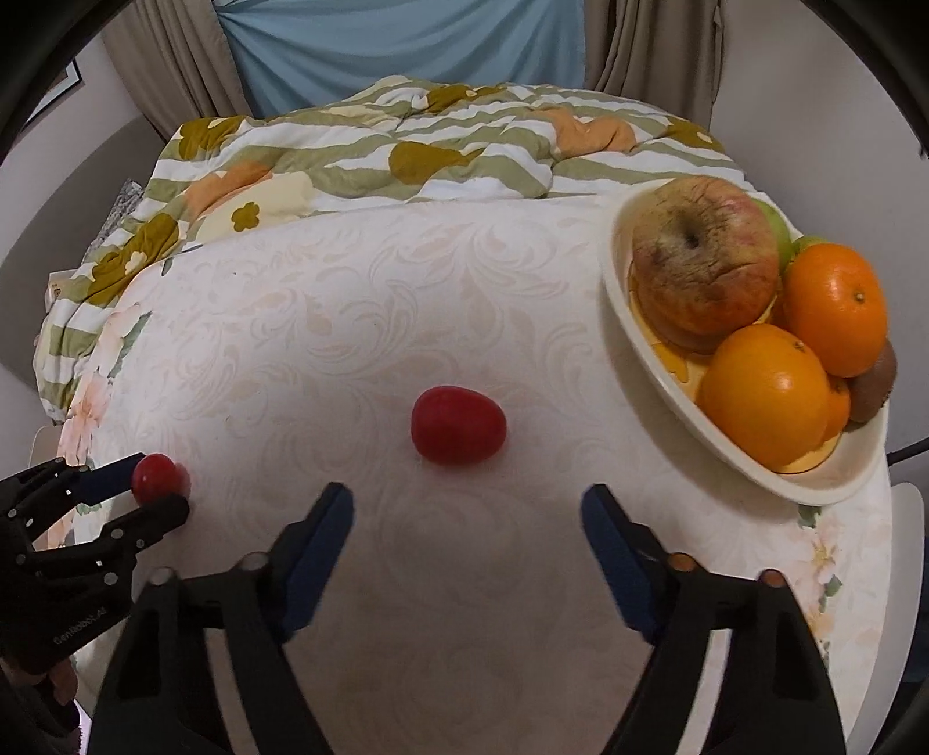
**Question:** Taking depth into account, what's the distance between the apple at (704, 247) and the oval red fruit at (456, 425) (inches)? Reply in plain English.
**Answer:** The Euclidean distance from the apple at (704, 247) to the oval red fruit at (456, 425) measures 5 inches.

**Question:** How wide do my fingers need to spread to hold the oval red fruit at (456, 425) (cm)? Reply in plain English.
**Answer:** The width across the oval red fruit at (456, 425) works out to 3 centimeters.

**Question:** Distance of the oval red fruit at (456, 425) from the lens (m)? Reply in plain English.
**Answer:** From the lens, the oval red fruit at (456, 425) is about 0.12 meters away.

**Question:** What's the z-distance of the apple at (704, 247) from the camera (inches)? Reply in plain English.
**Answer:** In camera coordinates, the apple at (704, 247) has a depth of 4 inches.

